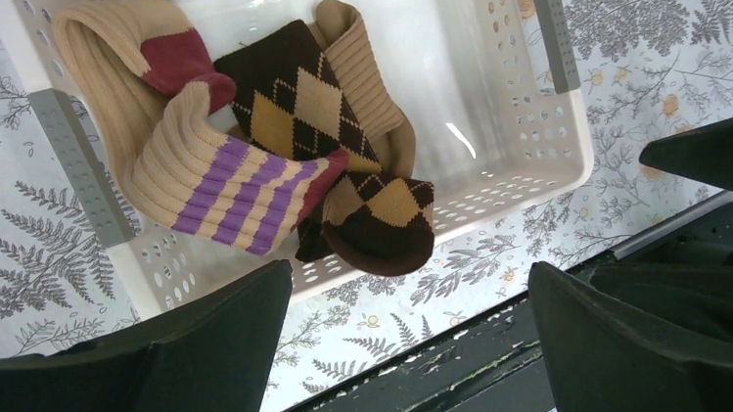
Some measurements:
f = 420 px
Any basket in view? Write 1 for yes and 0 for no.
1
